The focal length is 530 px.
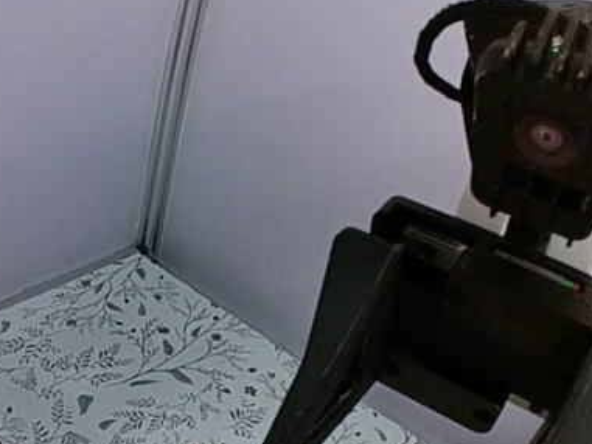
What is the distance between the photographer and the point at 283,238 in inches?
29.95

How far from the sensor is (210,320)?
747 millimetres

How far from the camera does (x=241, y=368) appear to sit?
67.7 cm

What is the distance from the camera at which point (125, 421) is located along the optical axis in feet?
1.78

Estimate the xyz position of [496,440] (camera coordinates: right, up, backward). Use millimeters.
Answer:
(283, -293, -654)

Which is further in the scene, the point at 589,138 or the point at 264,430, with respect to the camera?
the point at 264,430

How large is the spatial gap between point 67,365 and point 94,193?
0.893 feet

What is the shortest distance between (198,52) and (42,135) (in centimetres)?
26.6

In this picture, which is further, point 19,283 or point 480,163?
point 19,283

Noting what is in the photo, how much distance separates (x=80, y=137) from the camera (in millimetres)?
676

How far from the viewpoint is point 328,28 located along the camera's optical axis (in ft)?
2.12

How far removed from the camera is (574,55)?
95 mm

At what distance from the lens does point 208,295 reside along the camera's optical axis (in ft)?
2.84

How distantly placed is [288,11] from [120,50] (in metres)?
0.23

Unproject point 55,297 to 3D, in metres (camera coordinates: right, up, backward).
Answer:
(-0.340, -0.103, -0.689)

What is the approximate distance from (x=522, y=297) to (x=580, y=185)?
43 mm

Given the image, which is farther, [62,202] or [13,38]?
[62,202]

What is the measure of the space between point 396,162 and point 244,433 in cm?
37.5

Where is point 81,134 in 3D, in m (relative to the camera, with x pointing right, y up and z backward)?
(-0.289, 0.124, -0.676)

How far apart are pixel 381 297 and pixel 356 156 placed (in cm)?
53.2

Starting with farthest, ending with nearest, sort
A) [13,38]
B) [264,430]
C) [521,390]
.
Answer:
[264,430], [13,38], [521,390]

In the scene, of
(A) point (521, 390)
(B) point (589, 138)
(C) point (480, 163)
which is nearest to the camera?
(B) point (589, 138)

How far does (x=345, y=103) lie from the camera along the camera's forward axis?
0.66 meters
